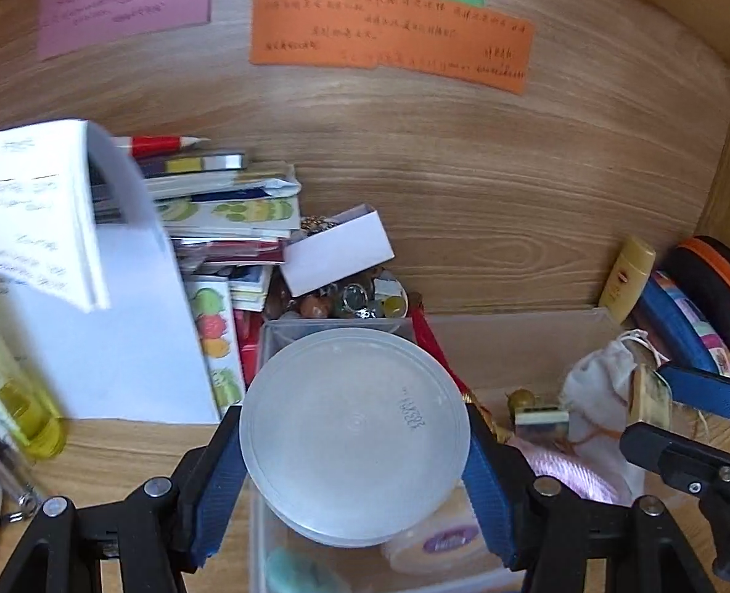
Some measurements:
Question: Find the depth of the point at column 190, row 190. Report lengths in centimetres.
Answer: 19.6 cm

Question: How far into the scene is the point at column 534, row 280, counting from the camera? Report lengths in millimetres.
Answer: 369 mm

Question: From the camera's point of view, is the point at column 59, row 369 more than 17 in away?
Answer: no

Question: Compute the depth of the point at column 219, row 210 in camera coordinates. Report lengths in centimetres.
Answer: 19.1 cm

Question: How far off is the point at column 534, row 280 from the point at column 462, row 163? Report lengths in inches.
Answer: 6.1 in

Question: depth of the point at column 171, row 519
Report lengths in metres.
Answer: 0.064 m

